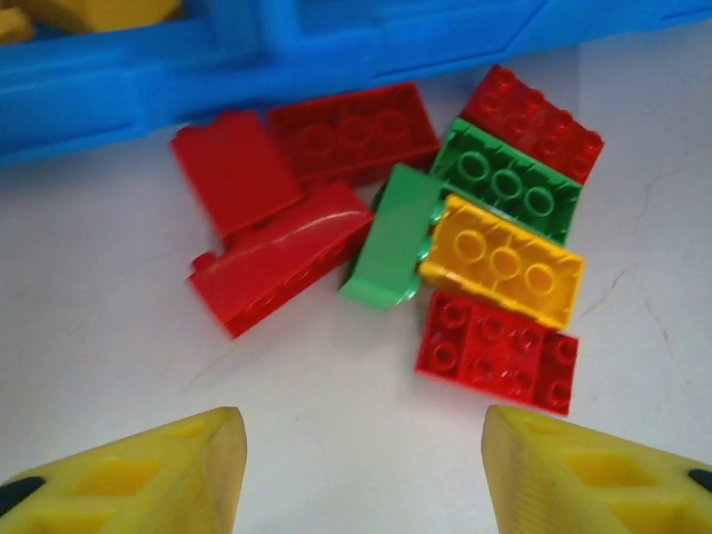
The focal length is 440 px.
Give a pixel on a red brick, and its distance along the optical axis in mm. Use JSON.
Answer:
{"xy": [498, 350], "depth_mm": 165}

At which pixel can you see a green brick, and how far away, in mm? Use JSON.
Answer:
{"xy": [506, 184], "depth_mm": 186}

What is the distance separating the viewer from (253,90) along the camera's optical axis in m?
0.153

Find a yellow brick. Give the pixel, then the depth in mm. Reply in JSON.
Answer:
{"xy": [503, 258], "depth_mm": 174}

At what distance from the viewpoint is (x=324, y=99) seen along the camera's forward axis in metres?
0.171

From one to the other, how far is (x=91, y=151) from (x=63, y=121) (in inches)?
1.49

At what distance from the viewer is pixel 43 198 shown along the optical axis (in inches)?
6.43

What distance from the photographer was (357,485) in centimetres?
16.3

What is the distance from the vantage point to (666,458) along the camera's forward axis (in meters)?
0.067

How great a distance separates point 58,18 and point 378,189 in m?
0.141

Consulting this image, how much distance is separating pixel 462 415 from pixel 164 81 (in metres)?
0.161

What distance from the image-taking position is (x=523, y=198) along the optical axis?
0.183 meters

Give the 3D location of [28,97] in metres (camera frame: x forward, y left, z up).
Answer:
(0.122, 0.093, 0.048)

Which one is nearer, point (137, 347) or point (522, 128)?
point (137, 347)

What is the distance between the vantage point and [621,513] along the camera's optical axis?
0.057 metres

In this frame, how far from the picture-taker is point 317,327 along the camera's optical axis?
17.3 cm

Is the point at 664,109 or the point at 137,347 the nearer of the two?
the point at 137,347

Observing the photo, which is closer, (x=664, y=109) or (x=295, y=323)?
(x=295, y=323)

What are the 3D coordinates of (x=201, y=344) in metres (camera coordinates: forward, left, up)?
(0.163, 0.058, -0.029)

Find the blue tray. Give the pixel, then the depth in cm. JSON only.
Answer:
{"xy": [334, 50], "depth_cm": 14.8}

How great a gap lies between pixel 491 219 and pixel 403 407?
3.26 inches
